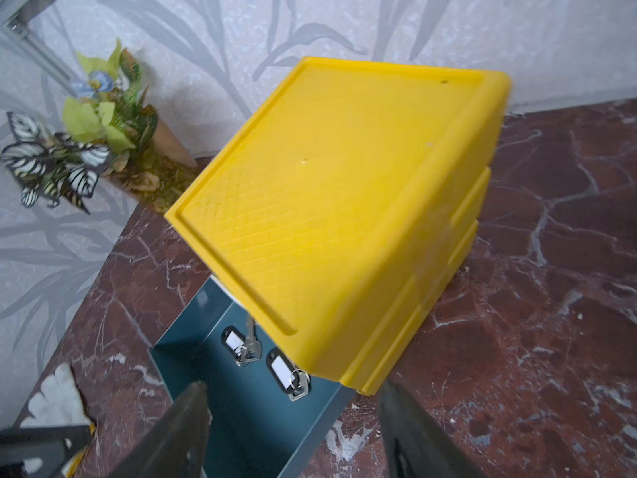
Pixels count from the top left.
Question: Do you disagree or agree: the gripper isn't to the left of the key near <249, 355> in the wrist camera image.
A. disagree
B. agree
Answer: B

Question: Scanning the camera image from right to left, does the key near <249, 355> show up later than the gripper?
A. no
B. yes
Answer: B

